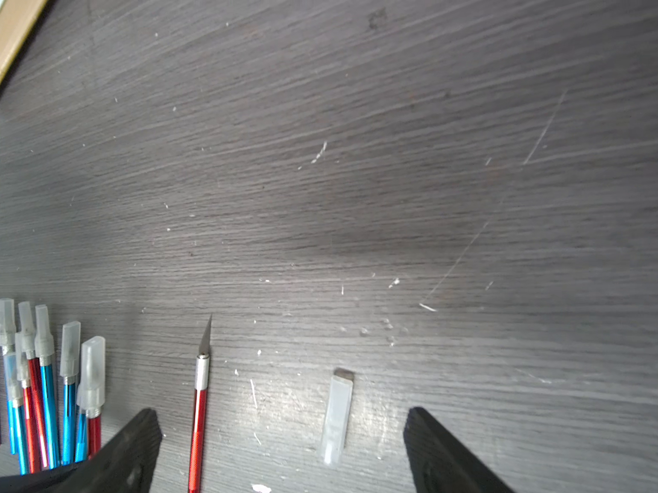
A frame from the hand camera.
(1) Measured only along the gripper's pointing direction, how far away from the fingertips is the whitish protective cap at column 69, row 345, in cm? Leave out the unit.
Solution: 11.5
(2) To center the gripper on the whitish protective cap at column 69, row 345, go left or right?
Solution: left
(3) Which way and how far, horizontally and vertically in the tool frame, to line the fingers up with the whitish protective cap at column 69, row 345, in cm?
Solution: 17.9 to the left; 7.6 down
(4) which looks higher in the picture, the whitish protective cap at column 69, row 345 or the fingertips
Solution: the whitish protective cap at column 69, row 345
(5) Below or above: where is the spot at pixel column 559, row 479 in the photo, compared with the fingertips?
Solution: below
